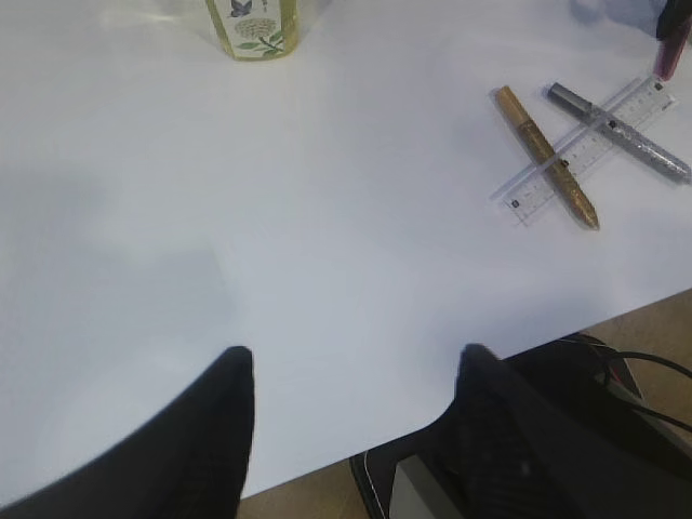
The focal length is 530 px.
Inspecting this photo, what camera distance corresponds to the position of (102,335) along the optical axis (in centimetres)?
37.8

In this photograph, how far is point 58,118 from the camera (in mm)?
403

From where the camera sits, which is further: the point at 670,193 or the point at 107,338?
the point at 670,193

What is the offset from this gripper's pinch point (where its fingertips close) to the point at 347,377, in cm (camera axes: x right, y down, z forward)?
(-0.1, 6.5, 26.0)

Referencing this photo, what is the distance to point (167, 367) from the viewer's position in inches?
14.81

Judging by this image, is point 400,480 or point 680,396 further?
point 680,396

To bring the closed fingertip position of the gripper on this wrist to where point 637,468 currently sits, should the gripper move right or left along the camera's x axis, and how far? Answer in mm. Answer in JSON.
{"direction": "right", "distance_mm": 38}

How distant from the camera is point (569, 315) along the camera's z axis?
39.5cm

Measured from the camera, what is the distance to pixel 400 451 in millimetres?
932

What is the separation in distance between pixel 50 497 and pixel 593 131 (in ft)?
1.42

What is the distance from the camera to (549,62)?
42.7cm

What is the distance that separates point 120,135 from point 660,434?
2.319ft

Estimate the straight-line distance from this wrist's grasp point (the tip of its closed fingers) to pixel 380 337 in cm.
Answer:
26.9

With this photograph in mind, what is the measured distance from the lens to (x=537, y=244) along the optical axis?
1.320 feet

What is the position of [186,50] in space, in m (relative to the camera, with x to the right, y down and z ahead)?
(-0.124, -0.149, 0.416)

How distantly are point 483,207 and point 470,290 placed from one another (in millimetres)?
65

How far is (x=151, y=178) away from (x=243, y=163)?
0.07 meters

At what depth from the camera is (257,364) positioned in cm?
37.9

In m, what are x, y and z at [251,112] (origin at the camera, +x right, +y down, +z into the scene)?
(-0.073, -0.099, 0.410)

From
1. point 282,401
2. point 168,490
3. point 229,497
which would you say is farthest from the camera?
point 282,401

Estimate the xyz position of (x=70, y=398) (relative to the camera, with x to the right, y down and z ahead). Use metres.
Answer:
(-0.190, 0.108, 0.370)

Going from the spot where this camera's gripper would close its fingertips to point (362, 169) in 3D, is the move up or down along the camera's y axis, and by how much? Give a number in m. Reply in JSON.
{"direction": "up", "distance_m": 0.087}

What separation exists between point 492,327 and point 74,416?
11.82 inches

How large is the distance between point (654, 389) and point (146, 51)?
1.23 meters

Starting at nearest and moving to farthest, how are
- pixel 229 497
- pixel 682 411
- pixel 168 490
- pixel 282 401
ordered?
1. pixel 168 490
2. pixel 229 497
3. pixel 282 401
4. pixel 682 411

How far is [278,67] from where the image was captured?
41.7 cm

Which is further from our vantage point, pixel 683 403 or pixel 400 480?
pixel 683 403
